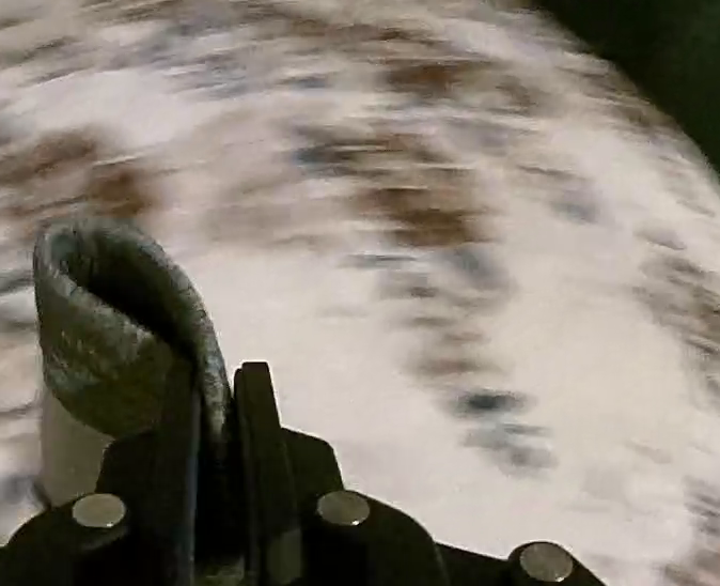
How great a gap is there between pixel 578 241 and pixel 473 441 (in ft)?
0.951

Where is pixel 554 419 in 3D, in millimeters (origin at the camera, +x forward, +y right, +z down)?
(478, 150, 97)

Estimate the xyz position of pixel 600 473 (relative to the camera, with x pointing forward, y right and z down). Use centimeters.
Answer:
(46.6, 18.8, 13.9)

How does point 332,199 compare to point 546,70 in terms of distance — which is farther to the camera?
point 546,70

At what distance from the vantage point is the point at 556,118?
0.805 m

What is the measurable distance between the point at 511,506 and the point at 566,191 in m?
0.390

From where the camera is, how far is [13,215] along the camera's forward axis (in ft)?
1.222

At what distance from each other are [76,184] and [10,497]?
0.224 metres

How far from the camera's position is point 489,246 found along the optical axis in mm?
566

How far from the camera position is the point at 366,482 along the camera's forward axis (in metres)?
0.382

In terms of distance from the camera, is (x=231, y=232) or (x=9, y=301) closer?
(x=9, y=301)

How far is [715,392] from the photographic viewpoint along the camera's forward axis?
59.5cm

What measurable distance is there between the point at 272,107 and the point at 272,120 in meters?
0.017

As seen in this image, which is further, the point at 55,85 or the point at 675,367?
the point at 675,367

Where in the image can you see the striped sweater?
[115,339]

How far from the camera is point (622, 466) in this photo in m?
0.479

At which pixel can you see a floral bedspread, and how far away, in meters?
[14, 82], 0.441 meters

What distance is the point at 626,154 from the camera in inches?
33.00

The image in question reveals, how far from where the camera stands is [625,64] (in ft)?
3.147
